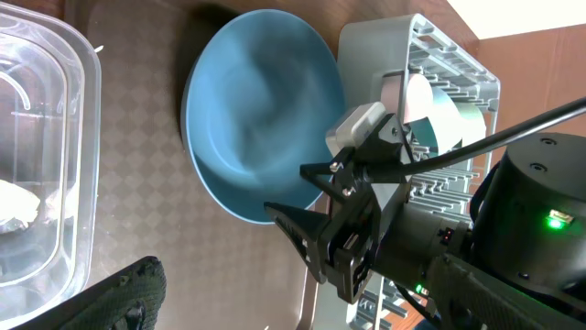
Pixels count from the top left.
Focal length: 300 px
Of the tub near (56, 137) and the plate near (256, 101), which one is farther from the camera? the plate
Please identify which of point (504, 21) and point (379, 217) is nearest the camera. point (379, 217)
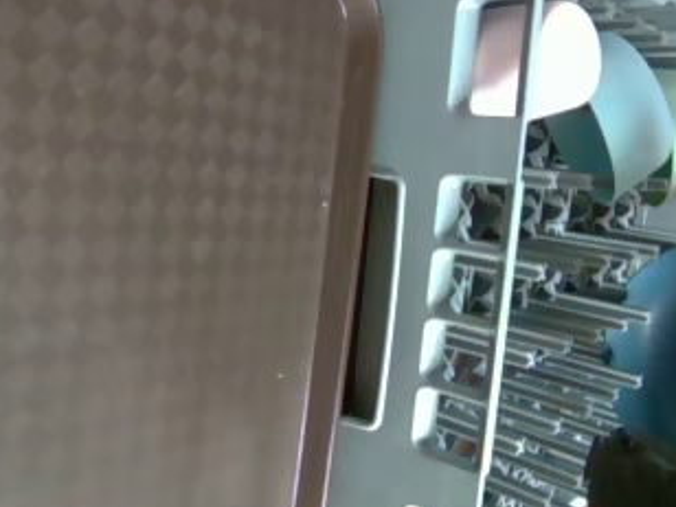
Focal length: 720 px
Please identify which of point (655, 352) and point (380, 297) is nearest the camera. point (380, 297)
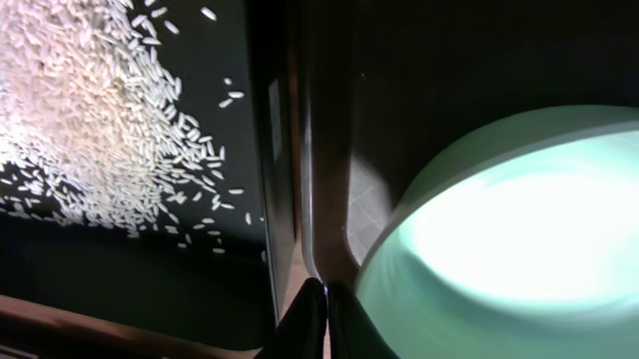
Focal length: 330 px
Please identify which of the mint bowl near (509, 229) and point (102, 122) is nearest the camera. the mint bowl near (509, 229)
